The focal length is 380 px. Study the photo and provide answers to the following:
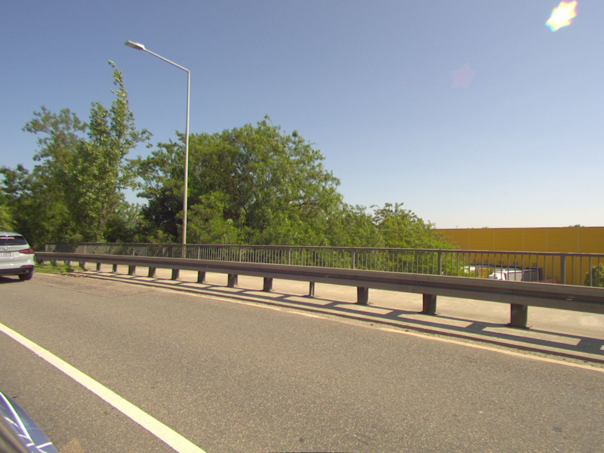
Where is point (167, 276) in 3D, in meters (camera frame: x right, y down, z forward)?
(-4.46, 1.62, 12.64)

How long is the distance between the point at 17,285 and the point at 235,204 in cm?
1172

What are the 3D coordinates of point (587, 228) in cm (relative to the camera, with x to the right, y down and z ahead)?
(5979, 38, 7724)

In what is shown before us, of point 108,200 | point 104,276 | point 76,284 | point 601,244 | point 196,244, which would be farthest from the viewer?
point 601,244

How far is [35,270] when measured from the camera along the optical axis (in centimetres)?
1155

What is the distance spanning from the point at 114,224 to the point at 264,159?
1553 centimetres

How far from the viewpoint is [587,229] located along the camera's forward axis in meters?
77.2

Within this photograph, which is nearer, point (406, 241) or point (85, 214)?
point (85, 214)

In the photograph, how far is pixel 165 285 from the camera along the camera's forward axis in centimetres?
1054

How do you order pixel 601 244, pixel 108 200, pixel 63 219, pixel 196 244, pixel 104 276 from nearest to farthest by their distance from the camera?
1. pixel 104 276
2. pixel 196 244
3. pixel 108 200
4. pixel 63 219
5. pixel 601 244

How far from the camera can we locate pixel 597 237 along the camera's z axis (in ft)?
248

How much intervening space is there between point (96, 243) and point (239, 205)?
9.07m

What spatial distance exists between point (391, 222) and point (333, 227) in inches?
473

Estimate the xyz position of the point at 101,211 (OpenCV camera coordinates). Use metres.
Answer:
(-11.75, -0.84, 22.42)

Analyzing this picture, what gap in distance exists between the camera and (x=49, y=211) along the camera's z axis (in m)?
24.7

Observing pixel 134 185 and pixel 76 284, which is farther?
pixel 134 185

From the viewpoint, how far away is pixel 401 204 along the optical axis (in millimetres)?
37857

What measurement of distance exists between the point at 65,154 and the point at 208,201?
12743 millimetres

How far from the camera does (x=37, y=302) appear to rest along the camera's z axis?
8.45 m

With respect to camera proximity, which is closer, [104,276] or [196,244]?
[104,276]

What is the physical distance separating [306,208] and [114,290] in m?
17.3

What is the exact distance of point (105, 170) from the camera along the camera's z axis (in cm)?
2106

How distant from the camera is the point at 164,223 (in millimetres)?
22884
